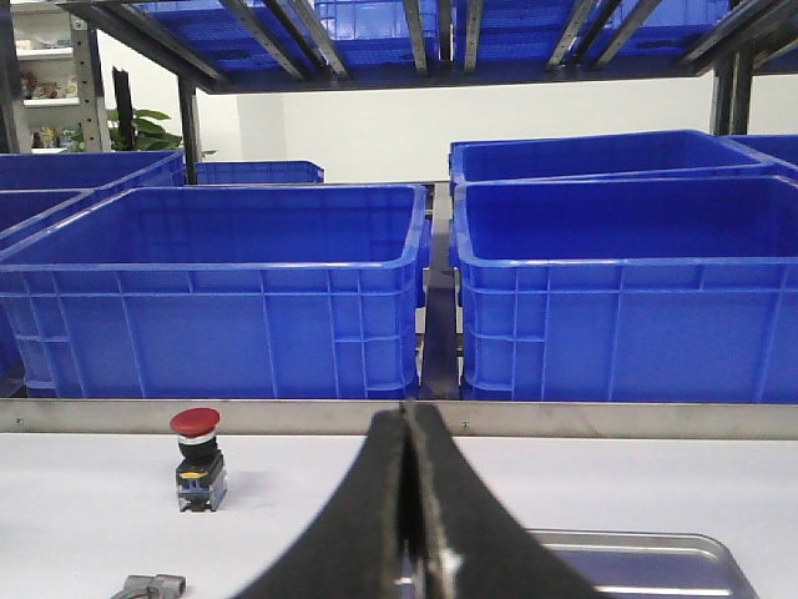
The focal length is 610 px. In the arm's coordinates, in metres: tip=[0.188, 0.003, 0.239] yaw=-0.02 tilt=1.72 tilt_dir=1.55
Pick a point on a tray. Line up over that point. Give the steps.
Tray: pixel (673, 554)
Where the gripper would land: below the image
Error right in the image ~ 0.172 m
Error up in the image ~ 0.271 m
Image right, in the arm's axes = (cos(yaw), sin(yaw)) = (cos(-0.02), sin(-0.02)) = (1.000, -0.020)
Image up, in the arm's axes = (-sin(yaw), cos(yaw)) = (0.020, 1.000)
Move = error right * image right + error up * image up = 0.172 * (1.000, -0.020) + 0.271 * (0.020, 1.000) = (0.177, 0.268) m
New position = tip + move = (0.188, 0.003) + (0.177, 0.268) = (0.365, 0.271) m
Length of the move = sqrt(0.177**2 + 0.268**2) = 0.321 m
Already lined up (within 0.02 m)? 0.321 >= 0.02, so no
